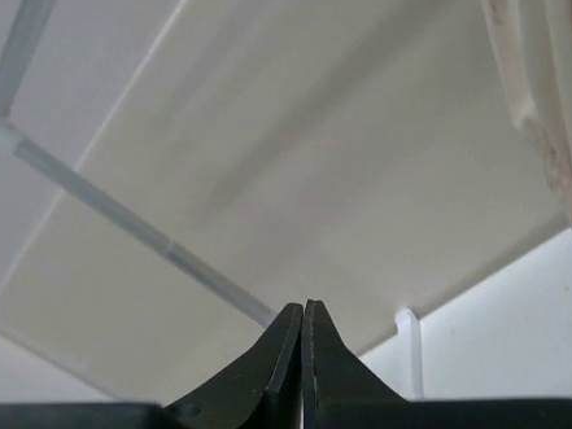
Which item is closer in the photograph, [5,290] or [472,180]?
[472,180]

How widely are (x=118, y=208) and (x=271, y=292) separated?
1.155 ft

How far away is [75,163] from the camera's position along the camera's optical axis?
76.5cm

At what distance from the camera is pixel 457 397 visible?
2.028ft

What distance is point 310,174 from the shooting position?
69.2 cm

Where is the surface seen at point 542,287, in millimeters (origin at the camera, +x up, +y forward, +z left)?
(-91, 619, -324)

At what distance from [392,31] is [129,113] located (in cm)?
35.3

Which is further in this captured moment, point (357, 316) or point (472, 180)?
point (357, 316)

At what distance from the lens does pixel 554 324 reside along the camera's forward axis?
0.566 m

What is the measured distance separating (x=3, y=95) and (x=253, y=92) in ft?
0.899

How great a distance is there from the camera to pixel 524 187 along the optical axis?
640 mm

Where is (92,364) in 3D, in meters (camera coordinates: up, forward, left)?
(-0.298, 1.022, 0.381)

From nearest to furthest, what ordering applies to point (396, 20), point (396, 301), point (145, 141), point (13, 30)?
point (13, 30)
point (396, 20)
point (145, 141)
point (396, 301)

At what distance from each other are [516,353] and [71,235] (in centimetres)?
67.5

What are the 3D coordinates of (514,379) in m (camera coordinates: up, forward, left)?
(-0.191, 0.564, -0.265)

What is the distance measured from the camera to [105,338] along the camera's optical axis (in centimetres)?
96.8

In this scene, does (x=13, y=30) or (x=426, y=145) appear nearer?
(x=13, y=30)

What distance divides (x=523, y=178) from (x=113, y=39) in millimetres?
538

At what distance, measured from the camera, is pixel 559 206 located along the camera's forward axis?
0.643 metres

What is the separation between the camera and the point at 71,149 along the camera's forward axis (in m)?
0.755

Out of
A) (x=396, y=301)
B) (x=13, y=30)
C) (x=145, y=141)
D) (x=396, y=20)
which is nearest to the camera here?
(x=13, y=30)

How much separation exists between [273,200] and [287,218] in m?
0.035

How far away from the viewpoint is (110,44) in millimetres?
659
